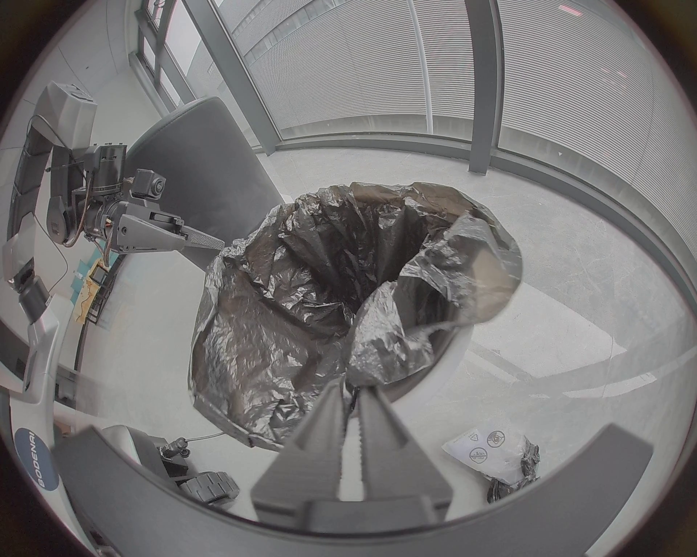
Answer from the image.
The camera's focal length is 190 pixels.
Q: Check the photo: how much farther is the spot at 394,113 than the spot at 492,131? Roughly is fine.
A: 271 millimetres
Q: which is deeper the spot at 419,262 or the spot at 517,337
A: the spot at 517,337
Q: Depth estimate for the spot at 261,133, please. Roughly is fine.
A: 1122 millimetres
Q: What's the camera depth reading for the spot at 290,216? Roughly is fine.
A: 211 millimetres
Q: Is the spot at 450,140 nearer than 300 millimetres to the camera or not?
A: no
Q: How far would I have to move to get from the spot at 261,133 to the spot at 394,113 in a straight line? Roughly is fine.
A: 1052 millimetres
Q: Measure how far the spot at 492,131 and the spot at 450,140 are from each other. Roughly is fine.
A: 240 millimetres
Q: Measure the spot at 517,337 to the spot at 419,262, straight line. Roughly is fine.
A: 342 millimetres
